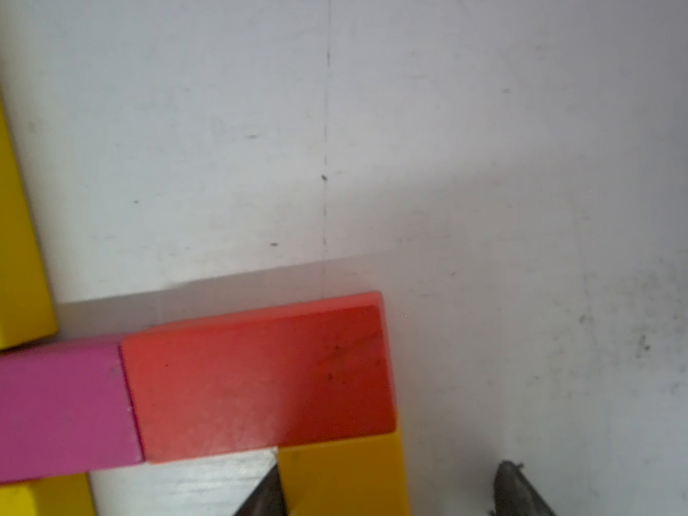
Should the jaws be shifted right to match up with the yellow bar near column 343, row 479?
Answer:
no
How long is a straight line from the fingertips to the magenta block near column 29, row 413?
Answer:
About 93 mm straight-line.
